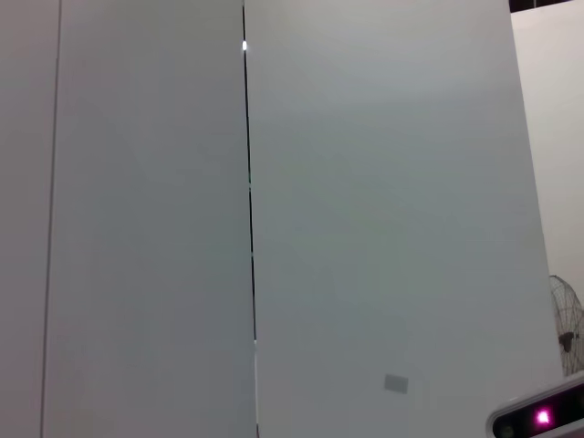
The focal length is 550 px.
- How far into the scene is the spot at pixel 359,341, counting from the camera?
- Roughly 75.8cm
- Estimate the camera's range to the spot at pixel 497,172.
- Roughly 74.5cm
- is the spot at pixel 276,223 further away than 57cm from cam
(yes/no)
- Yes
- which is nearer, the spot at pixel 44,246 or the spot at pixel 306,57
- The spot at pixel 44,246
